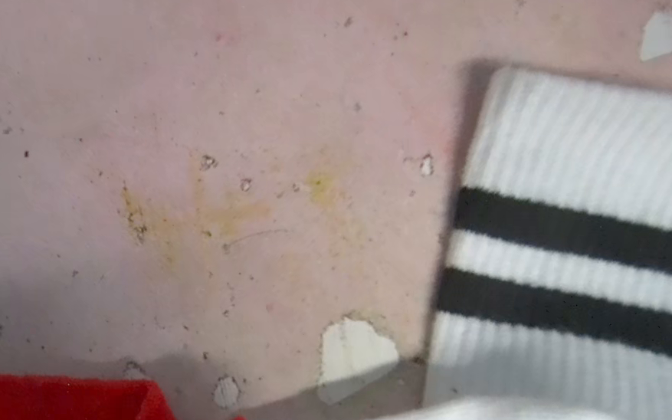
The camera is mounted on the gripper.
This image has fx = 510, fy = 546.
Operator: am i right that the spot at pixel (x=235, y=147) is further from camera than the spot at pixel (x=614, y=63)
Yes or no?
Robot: no
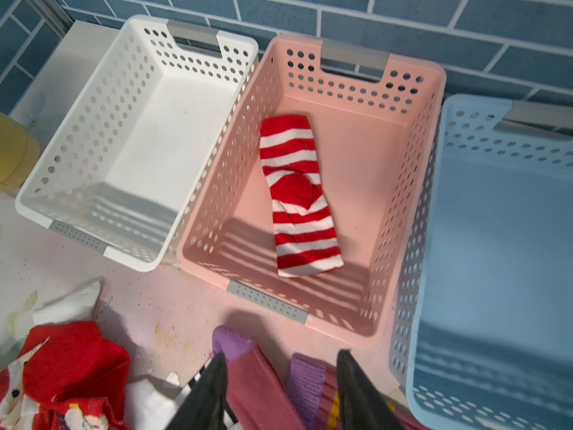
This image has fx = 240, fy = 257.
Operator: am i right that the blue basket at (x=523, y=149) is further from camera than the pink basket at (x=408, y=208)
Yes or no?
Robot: yes
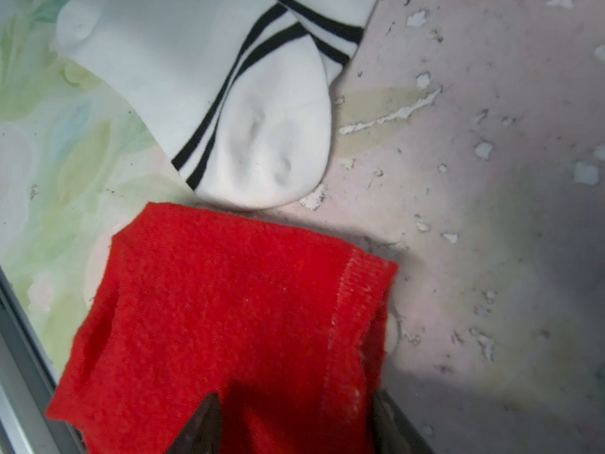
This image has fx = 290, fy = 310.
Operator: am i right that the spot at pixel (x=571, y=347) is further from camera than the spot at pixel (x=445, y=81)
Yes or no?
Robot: no
